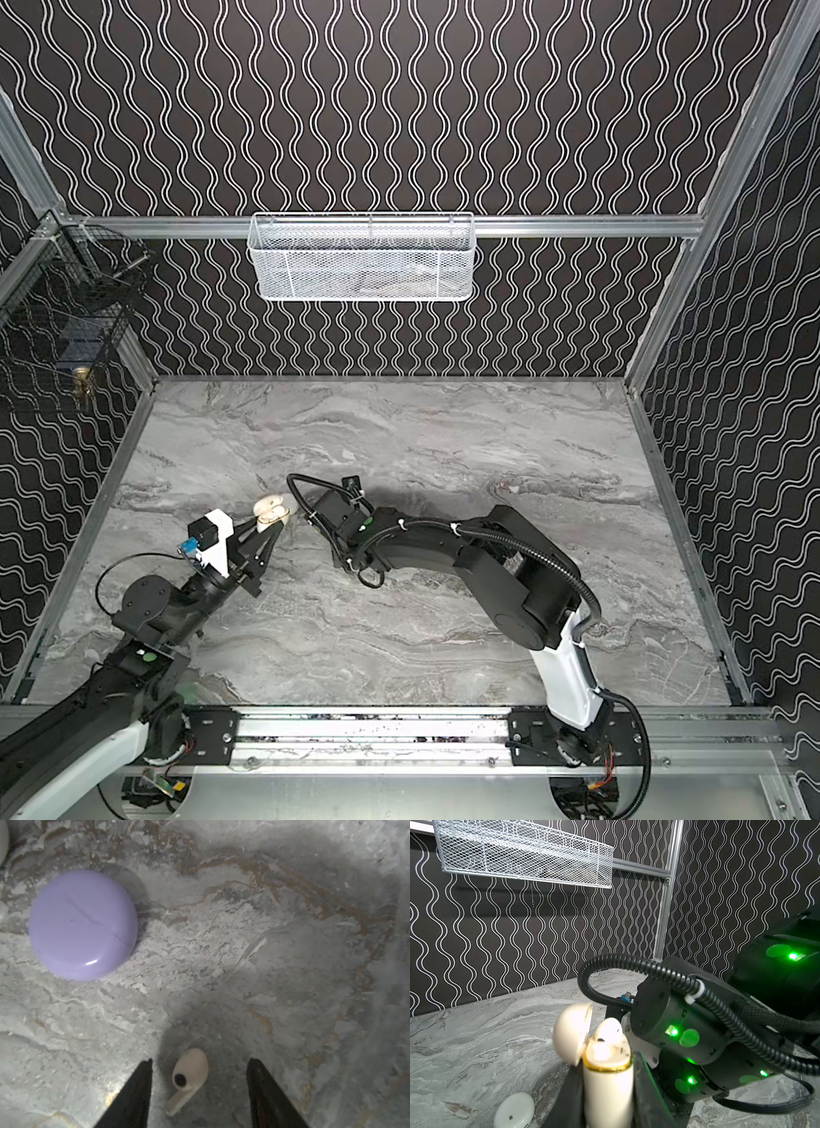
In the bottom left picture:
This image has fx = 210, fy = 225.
**Question:** How much is the width of the loose off-white earbud near (191, 1071)?
**Answer:** roughly 1.5 cm

**Question:** Would you say the closed lilac case near (82, 924) is wider than 8.7 cm?
**Answer:** no

**Question:** How far does the camera sit from the loose off-white earbud near (191, 1071)?
**Answer:** roughly 9.8 cm

**Question:** What's your best estimate of how long the loose off-white earbud near (191, 1071) is?
**Answer:** roughly 3.2 cm

**Question:** In this picture, how far from the camera is the closed lilac case near (82, 924)?
**Answer:** roughly 9.4 cm

